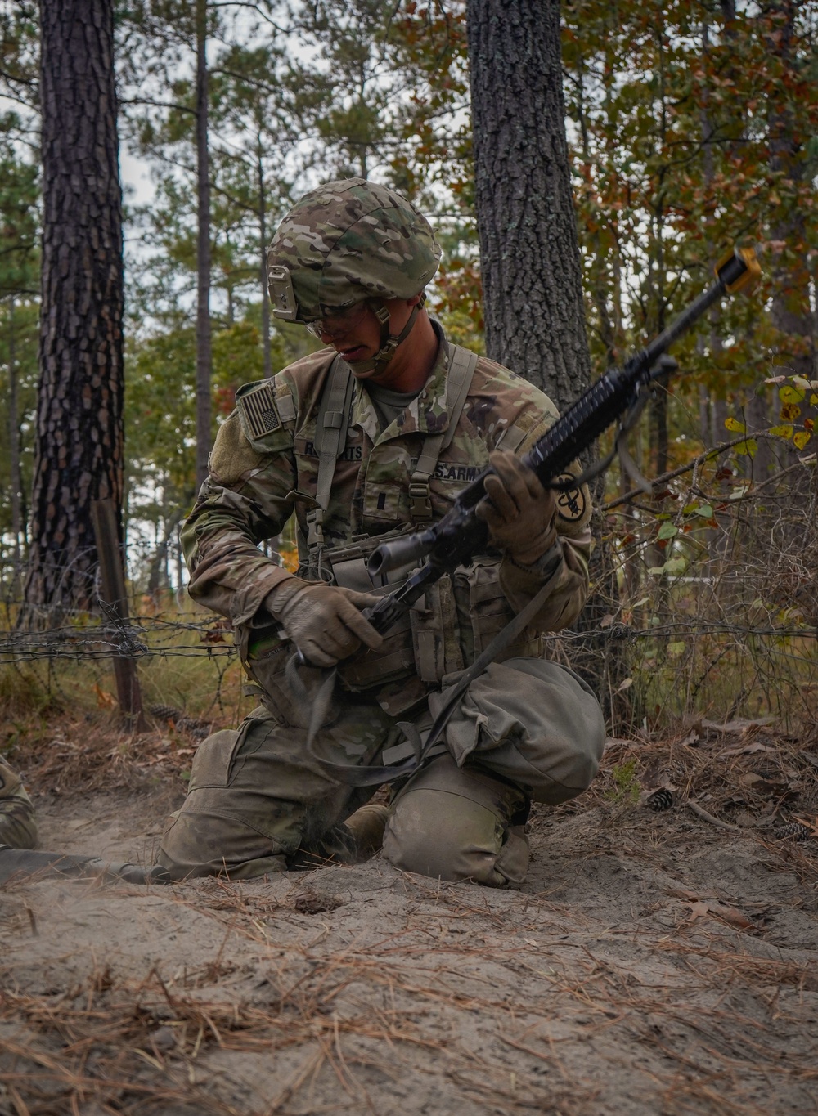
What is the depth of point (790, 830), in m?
3.152
